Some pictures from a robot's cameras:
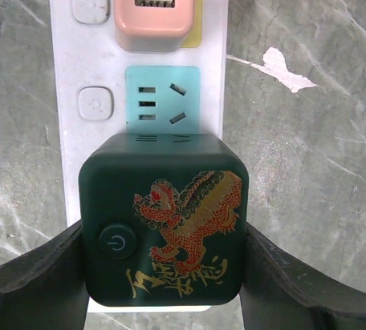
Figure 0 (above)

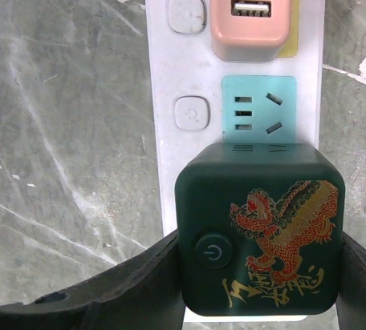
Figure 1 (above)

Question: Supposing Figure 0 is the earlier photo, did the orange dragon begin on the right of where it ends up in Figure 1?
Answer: no

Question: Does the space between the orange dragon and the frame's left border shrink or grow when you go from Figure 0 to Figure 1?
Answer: grow

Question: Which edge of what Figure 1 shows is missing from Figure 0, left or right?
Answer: left

